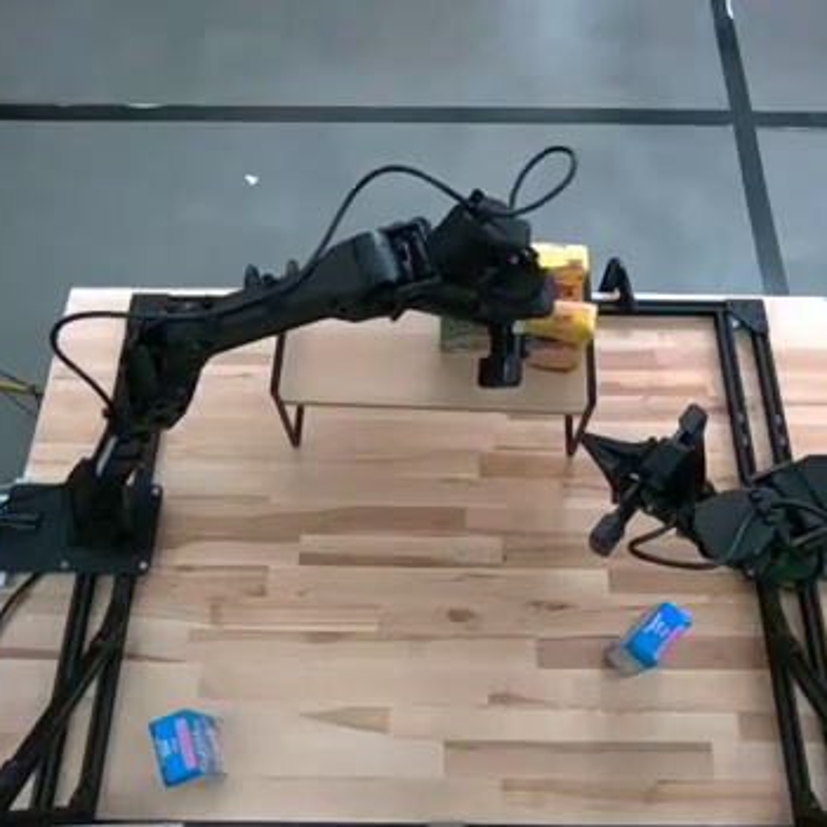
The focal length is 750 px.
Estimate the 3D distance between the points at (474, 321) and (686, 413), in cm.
23.8
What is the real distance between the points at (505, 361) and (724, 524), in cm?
27.0
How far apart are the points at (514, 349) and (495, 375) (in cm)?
3.7
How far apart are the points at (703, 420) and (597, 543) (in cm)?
17.0
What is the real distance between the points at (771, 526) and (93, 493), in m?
0.731
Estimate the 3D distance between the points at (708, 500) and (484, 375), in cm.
25.9
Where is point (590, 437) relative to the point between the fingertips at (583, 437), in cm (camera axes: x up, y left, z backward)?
0.0, -0.6, 0.9
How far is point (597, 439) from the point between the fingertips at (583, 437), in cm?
1.8
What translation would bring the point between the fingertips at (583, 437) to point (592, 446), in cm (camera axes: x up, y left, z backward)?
-1.0, -0.7, 1.5
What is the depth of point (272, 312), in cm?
68.9
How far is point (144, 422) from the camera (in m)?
0.739
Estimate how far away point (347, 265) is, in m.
0.692
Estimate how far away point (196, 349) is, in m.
0.689
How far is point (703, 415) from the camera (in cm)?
76.9
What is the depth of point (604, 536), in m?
0.737
